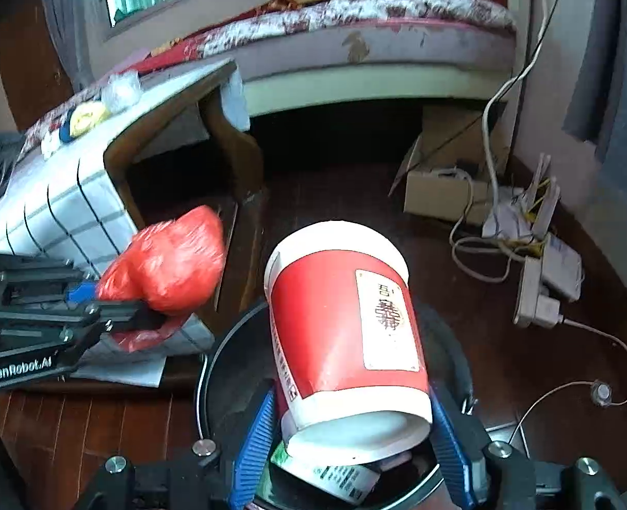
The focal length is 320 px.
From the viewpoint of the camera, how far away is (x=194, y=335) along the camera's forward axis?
0.345 metres

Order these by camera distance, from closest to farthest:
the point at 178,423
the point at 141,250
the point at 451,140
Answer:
the point at 141,250 < the point at 178,423 < the point at 451,140

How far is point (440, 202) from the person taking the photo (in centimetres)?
69.4

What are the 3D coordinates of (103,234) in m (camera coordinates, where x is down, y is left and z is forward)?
(-0.025, 0.184, 0.234)

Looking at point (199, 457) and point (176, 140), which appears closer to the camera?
point (199, 457)

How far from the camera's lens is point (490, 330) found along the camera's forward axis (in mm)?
497

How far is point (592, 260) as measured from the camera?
509 millimetres

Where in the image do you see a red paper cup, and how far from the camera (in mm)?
[347, 320], 101 mm

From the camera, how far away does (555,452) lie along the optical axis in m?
0.308

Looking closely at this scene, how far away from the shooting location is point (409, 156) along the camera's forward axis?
0.801 meters

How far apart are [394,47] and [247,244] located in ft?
1.900

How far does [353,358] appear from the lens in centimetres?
9.1

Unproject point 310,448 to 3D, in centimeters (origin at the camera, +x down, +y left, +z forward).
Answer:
(6.5, 0.2, 9.3)

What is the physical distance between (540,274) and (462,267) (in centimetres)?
16.8

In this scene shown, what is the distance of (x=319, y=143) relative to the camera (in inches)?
37.54

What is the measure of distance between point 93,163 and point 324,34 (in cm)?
63.1

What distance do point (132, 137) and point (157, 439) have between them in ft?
1.623

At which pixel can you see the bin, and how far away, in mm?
[223, 362], 290 mm

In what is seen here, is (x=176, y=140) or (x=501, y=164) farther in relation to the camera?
(x=176, y=140)
